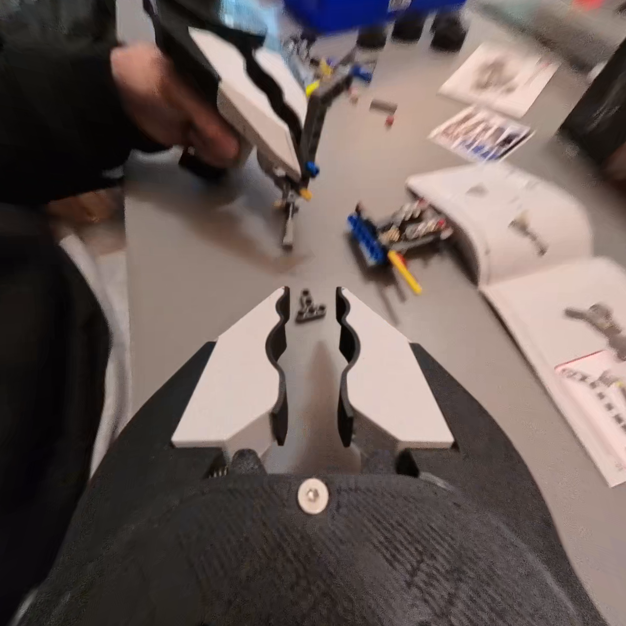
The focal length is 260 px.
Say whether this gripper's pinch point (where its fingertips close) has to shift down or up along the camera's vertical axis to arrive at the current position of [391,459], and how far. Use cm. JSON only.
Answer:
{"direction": "down", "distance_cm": 4.7}

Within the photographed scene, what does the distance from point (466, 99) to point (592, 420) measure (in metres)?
0.366

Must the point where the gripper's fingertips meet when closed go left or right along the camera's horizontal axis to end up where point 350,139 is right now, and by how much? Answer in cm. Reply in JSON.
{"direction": "right", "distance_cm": 4.2}

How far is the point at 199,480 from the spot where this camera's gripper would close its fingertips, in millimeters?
112

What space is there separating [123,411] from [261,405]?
225mm

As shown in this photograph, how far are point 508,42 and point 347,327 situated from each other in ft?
1.855

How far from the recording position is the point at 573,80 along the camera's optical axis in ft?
1.105

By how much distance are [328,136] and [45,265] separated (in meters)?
0.298

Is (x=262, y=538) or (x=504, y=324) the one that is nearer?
(x=262, y=538)

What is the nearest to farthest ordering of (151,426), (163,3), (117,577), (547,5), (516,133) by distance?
(117,577), (151,426), (163,3), (516,133), (547,5)

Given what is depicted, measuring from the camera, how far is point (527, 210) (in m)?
0.212

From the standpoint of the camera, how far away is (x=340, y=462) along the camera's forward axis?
15.6cm

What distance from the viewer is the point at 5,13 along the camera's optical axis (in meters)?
0.889

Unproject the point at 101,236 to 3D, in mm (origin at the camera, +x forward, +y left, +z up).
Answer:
(315, 253, 91)

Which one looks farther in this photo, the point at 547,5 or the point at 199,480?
the point at 547,5

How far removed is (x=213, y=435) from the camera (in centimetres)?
6.4

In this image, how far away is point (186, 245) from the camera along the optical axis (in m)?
0.230

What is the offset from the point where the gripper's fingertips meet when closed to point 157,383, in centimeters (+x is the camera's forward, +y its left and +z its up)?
(2.6, 10.6, -6.2)

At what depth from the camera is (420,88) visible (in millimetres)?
336

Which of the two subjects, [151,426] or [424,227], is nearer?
[151,426]

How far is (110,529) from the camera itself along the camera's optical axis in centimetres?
4.8

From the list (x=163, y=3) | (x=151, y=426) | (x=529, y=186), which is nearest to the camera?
(x=151, y=426)

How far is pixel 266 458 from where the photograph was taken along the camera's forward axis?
15.8 centimetres

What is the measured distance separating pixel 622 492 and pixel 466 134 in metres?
0.333

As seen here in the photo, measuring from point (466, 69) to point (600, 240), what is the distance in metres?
0.293

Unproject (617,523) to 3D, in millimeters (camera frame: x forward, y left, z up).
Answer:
(140, -163, -113)

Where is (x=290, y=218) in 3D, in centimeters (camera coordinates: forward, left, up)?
(23.4, 2.0, 8.4)
